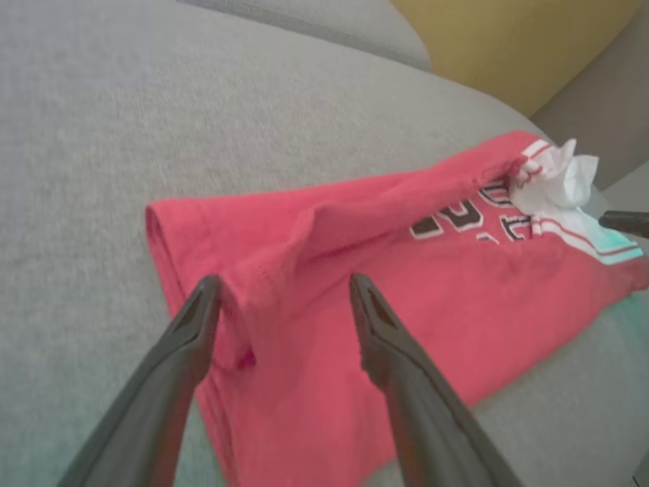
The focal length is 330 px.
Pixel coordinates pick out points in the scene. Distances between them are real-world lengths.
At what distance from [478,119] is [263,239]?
369mm

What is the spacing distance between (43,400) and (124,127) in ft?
0.403

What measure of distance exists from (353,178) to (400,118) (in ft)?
0.389

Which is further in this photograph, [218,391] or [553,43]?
[553,43]

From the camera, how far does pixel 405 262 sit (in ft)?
0.631

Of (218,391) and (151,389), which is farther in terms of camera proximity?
(218,391)

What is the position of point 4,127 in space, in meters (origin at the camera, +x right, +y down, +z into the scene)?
(-0.133, -0.049, 0.121)

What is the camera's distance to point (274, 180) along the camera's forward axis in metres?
0.178

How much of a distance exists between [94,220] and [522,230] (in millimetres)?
289

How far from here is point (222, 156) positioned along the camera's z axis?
6.67 inches

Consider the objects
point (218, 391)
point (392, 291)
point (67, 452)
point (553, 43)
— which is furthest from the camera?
point (553, 43)

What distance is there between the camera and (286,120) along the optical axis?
214mm

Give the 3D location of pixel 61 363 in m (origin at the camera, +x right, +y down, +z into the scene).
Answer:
(-0.081, 0.037, 0.091)

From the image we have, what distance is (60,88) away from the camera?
14.6cm

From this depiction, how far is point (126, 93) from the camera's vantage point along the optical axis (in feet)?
0.540

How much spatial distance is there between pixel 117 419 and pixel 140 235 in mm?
86

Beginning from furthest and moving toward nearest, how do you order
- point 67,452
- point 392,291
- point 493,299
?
point 493,299 → point 392,291 → point 67,452

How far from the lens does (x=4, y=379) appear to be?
8.2 centimetres

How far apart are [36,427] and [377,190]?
184 mm

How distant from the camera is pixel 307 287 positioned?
0.146m

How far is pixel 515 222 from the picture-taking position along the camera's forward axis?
0.910ft

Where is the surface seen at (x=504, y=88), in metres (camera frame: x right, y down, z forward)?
(0.378, -0.325, 0.747)

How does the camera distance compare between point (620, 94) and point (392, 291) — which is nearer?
point (392, 291)
